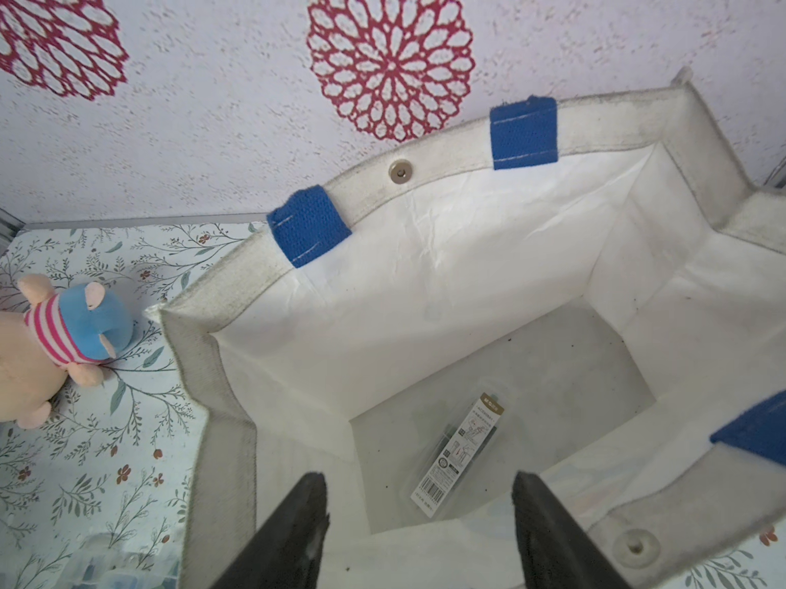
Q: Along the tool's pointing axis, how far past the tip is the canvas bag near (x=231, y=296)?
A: The canvas bag near (x=231, y=296) is 10.2 cm ahead.
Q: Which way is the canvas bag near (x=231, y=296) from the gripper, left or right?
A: Left.
